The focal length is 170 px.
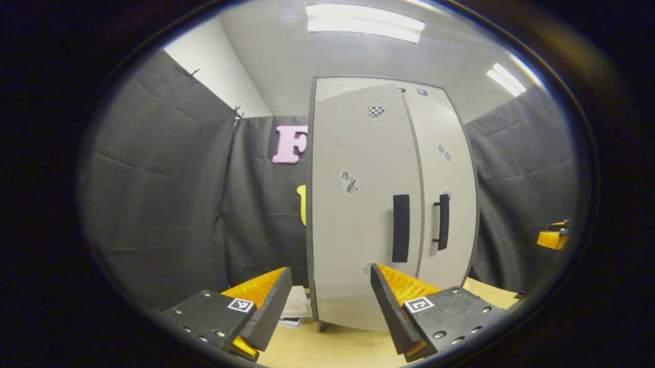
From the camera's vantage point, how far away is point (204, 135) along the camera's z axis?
81.5 centimetres

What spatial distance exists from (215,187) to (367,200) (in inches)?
39.44

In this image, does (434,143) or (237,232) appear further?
(237,232)

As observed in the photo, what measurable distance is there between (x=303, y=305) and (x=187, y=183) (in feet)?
3.093

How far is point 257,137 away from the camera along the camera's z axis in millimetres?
1148

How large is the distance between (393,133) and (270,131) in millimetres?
1079

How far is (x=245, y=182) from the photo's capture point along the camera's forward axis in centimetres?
103.9

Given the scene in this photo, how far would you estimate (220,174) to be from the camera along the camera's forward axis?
0.968m

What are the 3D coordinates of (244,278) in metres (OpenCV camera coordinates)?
(-0.571, 0.717, 0.855)

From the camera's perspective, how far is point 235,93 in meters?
1.652

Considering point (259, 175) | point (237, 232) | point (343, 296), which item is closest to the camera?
point (343, 296)

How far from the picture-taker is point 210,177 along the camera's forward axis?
86.8cm

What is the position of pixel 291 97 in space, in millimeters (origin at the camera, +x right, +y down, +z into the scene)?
(-672, -1872, 2551)

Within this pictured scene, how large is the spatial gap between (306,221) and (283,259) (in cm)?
74.1

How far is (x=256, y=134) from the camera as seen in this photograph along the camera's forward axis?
115.2cm

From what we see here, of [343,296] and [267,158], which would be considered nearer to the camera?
[343,296]

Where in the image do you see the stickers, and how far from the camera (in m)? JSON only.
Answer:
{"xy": [349, 182], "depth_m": 0.390}

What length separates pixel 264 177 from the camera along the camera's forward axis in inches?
42.35
